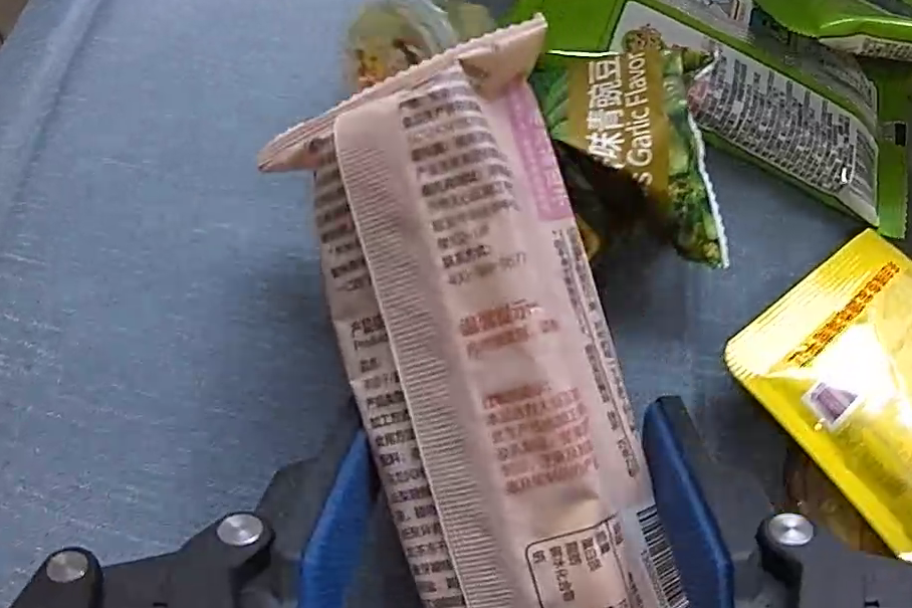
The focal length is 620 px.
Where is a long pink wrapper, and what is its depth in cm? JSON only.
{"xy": [488, 377], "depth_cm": 10.0}
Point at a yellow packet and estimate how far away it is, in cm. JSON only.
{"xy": [899, 408], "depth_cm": 13.3}
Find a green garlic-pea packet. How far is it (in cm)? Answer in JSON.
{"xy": [643, 147], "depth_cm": 14.5}
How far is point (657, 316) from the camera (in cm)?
16.4
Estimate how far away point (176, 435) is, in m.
0.13
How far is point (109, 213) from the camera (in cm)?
14.4
